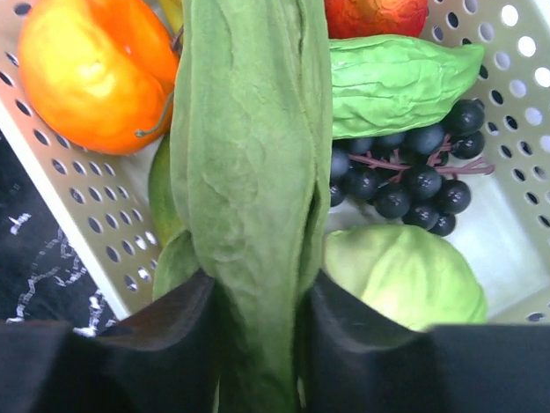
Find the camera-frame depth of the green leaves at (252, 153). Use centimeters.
10.0 cm
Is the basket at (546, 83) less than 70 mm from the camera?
no
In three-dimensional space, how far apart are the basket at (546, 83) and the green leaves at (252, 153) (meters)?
0.143 m
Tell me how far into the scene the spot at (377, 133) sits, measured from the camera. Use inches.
6.8 in
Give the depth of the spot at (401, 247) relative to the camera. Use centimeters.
17.2 cm
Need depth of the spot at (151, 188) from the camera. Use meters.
0.192 m
